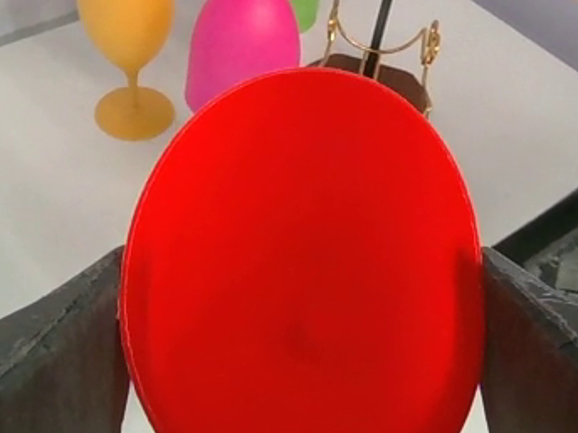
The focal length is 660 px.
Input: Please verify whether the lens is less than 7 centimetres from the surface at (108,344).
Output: No.
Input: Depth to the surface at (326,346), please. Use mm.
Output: About 128 millimetres.
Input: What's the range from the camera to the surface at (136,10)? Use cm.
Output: About 50.2 centimetres.
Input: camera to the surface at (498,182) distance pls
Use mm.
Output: About 639 millimetres.
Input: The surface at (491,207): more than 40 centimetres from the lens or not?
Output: Yes.
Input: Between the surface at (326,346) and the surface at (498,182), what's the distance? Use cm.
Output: About 55.3 centimetres.
